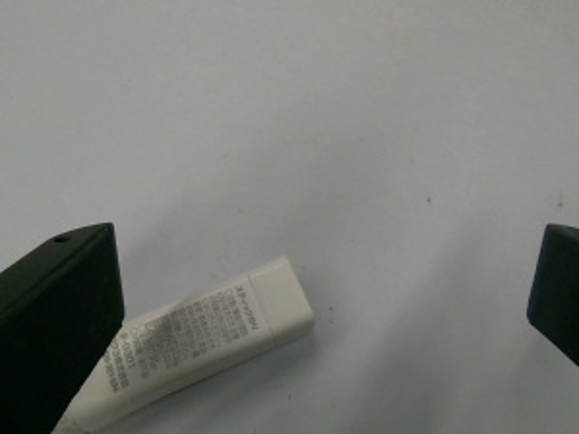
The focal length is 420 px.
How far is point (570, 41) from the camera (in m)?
0.16
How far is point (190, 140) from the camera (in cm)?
15.2
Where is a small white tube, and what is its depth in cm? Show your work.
Location: (192, 338)
Opposite edges: (144, 315), (178, 389)
Apparent span = sqrt((178 - 144)^2 + (389 - 315)^2) = 81 px
Actual span ≈ 2.1 cm
Distance = focal length * actual span / apparent span = 420 * 2.1 / 81 = 10.9 cm
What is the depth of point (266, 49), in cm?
16.5
